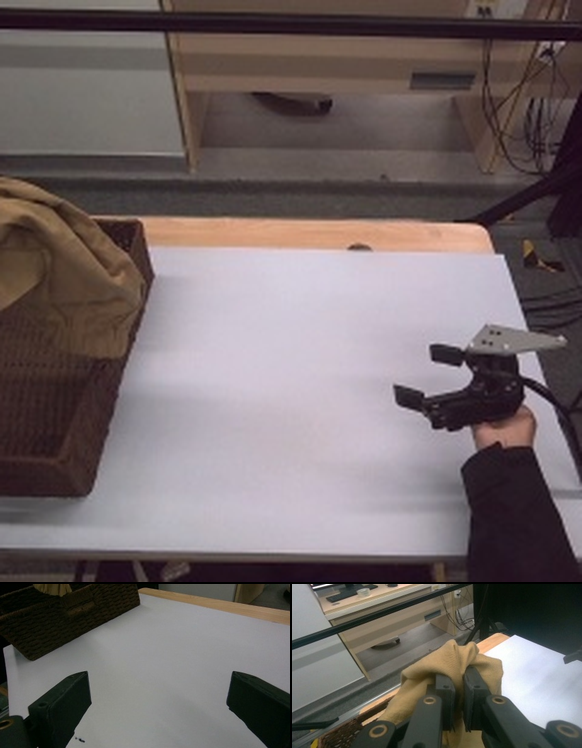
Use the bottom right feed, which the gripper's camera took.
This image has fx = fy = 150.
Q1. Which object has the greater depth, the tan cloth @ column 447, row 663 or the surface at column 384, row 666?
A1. surface at column 384, row 666

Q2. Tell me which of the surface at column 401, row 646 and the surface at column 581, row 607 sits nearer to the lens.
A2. surface at column 581, row 607

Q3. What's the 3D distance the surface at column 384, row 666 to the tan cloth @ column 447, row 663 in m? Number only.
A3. 1.76

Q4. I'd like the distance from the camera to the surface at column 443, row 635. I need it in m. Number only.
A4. 2.10

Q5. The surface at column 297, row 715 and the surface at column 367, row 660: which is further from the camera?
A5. surface at column 367, row 660

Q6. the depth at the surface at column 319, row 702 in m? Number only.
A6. 1.41

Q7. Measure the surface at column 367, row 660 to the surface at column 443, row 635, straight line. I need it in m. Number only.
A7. 1.01

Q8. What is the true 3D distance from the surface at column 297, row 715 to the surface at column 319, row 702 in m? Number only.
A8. 0.18

